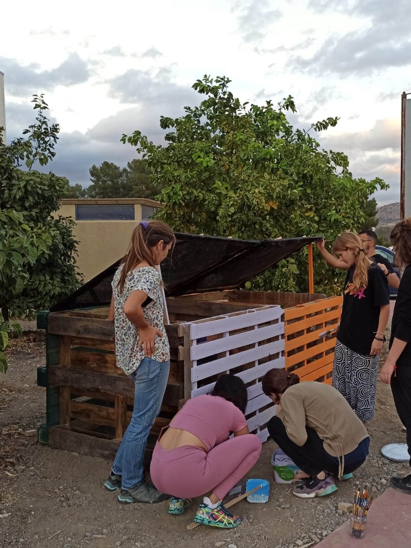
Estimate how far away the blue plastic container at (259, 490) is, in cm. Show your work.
Opposite edges: (257, 478), (257, 503)
Real size ≈ 15.6 cm
Size in pixels = 503 - 478 = 25 px
Focal length ≈ 530 px
Distance from the camera = focal length × real size / size in pixels = 530 × 15.6 / 25 = 330.7 cm
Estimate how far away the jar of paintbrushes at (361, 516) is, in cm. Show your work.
Opposite edges: (364, 489), (355, 537)
Real size ≈ 27.4 cm
Size in pixels = √((364 - 355)² + (537 - 489)²) = 49 px
Distance from the camera = focal length × real size / size in pixels = 530 × 27.4 / 49 = 296.4 cm
